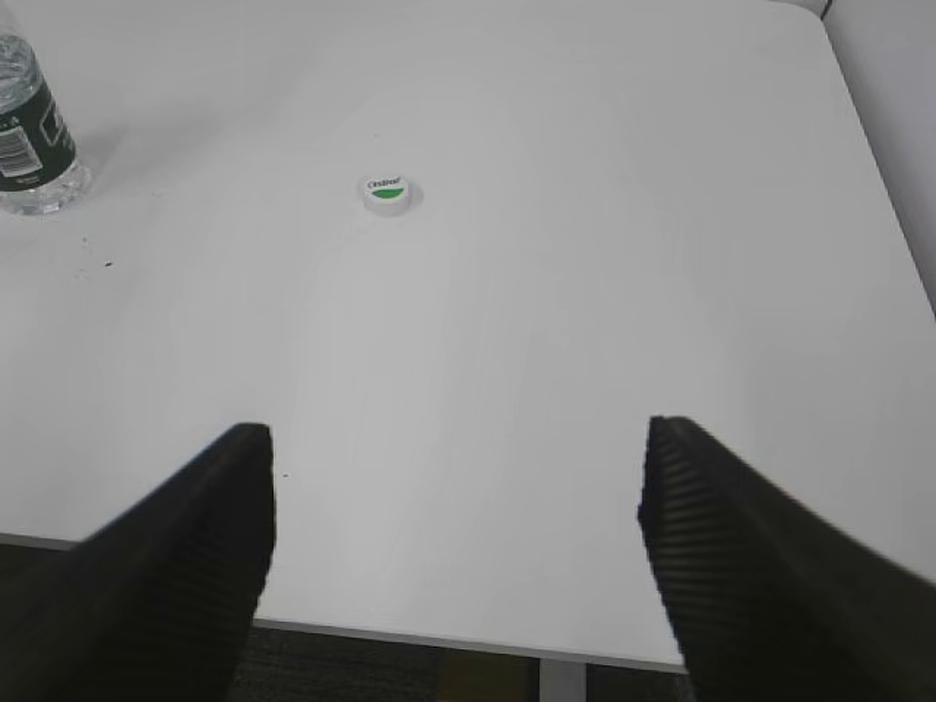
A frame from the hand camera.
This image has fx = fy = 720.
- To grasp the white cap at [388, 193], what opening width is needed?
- around 3.1 centimeters
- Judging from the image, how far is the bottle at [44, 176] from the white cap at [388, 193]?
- around 20.1 centimeters
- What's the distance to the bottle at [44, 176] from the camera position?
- around 42.5 centimeters
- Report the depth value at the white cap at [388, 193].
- around 46.2 centimeters
